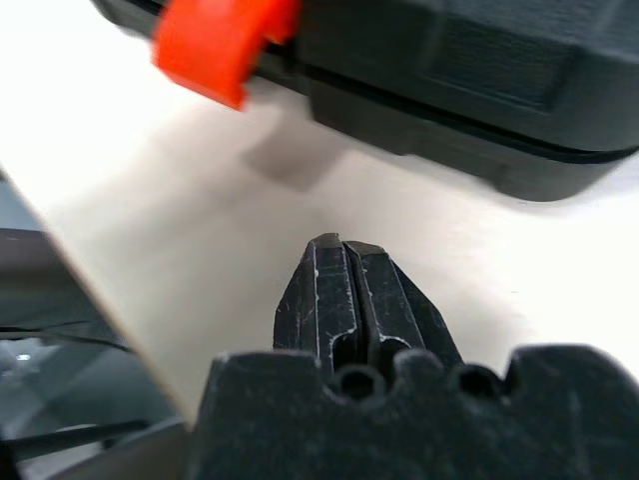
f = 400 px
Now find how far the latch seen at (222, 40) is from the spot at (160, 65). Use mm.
21 mm
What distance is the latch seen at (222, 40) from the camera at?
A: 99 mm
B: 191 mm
A
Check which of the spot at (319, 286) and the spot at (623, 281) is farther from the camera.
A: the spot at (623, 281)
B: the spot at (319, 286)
A
